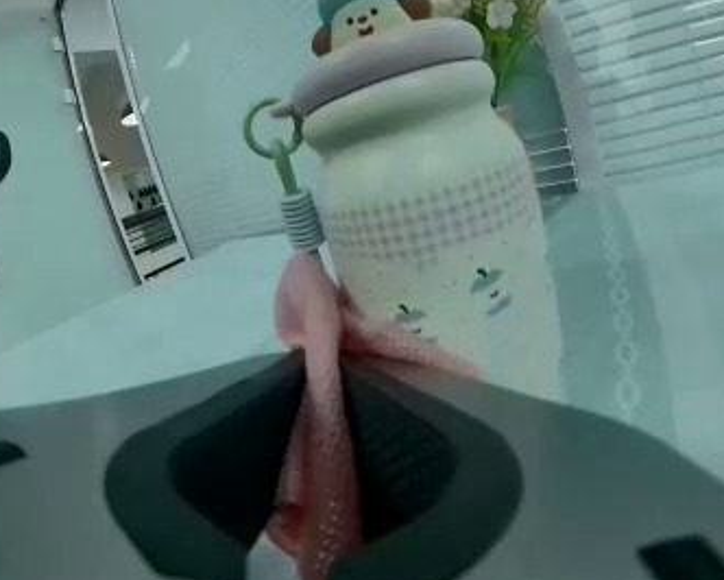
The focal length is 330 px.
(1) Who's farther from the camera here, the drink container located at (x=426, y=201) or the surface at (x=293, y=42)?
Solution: surface at (x=293, y=42)
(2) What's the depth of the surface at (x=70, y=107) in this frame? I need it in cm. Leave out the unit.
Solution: 118.0
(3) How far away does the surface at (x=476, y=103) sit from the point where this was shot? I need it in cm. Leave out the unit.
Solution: 7.7
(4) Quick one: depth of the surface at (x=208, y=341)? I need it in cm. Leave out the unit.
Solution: 32.1
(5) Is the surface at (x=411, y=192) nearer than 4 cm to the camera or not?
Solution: No.
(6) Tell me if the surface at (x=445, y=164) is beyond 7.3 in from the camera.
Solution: No.
